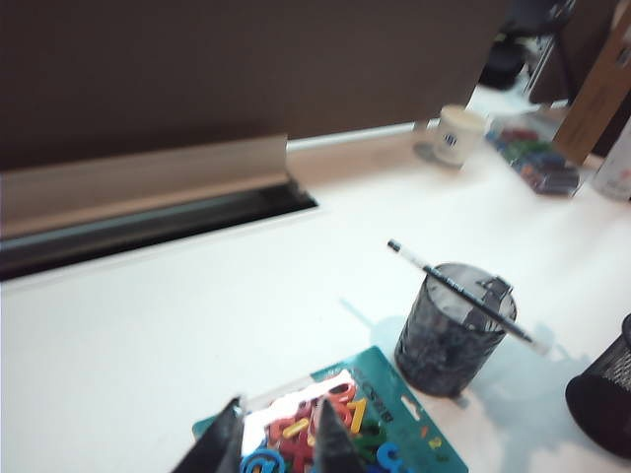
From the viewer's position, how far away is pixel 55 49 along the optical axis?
0.426 meters

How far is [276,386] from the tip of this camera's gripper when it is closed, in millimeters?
300

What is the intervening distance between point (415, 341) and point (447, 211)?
0.299m

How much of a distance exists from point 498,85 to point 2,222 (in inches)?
41.11

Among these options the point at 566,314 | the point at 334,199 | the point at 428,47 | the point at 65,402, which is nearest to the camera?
the point at 65,402

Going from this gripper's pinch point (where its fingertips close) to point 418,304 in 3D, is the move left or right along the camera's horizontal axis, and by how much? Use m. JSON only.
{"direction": "right", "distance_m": 0.089}

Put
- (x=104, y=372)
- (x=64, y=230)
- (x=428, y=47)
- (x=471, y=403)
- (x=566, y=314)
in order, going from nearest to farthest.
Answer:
1. (x=104, y=372)
2. (x=471, y=403)
3. (x=64, y=230)
4. (x=566, y=314)
5. (x=428, y=47)

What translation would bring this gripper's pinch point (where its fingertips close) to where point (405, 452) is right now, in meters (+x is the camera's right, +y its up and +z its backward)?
(0.074, -0.132, -0.260)

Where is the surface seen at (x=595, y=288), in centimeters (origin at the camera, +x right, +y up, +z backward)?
(34.1, -6.3, -56.4)

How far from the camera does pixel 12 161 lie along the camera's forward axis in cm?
47.1

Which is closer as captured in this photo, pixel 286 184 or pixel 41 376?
pixel 41 376

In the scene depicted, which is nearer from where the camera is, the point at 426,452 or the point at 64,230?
the point at 426,452

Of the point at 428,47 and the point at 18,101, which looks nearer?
the point at 18,101

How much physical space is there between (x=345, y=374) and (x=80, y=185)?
348 mm

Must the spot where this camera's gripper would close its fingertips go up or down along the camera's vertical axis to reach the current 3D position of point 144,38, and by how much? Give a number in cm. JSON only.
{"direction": "up", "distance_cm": 24.3}

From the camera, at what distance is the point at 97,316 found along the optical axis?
0.401 m

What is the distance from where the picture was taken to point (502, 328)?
0.345 m

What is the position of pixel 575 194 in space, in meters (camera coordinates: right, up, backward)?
(0.415, 0.071, -0.743)

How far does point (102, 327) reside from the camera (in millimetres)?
394

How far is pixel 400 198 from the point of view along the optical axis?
64.3cm

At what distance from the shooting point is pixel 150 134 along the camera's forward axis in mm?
536

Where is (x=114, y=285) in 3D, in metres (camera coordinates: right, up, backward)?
(-0.201, -0.046, -0.431)

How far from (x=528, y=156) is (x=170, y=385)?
0.649m

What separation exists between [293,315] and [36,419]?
0.220m

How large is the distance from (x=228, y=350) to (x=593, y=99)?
744 millimetres

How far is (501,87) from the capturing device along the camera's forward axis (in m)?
1.099

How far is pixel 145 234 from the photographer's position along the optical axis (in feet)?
1.619
